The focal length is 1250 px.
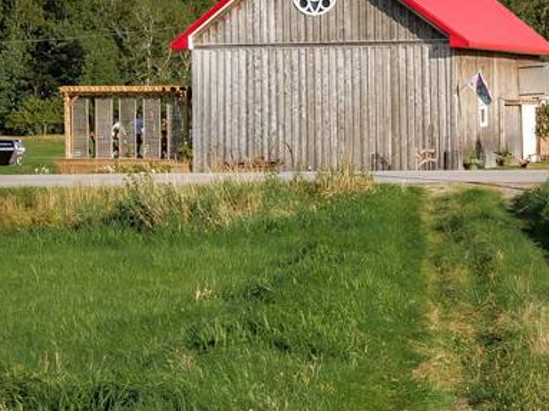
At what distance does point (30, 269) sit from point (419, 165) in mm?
21919

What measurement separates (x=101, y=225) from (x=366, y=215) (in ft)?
14.8

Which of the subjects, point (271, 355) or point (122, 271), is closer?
point (271, 355)

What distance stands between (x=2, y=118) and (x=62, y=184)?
5235 centimetres

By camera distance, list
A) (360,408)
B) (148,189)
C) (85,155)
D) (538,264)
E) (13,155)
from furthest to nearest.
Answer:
(85,155) > (13,155) > (148,189) > (538,264) > (360,408)

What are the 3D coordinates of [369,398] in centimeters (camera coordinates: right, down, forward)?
(68, 138, 888)

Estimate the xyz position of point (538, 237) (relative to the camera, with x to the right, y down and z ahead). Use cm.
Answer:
(398, 47, 1875)

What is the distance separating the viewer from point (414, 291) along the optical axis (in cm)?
1359

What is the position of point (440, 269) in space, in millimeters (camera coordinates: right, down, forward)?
(2049, 794, 15339)

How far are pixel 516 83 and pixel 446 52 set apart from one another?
6.78 metres

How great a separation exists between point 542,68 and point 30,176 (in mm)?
18173

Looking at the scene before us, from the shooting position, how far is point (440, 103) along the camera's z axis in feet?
120

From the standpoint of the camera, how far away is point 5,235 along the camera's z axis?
2101 centimetres

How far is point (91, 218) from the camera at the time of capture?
71.0 ft

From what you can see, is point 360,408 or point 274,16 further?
point 274,16

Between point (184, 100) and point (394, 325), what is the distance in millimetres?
30768

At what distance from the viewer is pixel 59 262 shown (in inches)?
670

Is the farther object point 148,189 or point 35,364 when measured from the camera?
point 148,189

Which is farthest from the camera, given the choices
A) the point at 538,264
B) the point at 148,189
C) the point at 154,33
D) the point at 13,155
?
the point at 154,33

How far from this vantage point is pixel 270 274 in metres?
14.7

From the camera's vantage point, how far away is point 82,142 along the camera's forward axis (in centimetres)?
4329

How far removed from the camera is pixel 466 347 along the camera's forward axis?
34.6ft

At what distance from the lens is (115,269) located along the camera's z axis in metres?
16.1
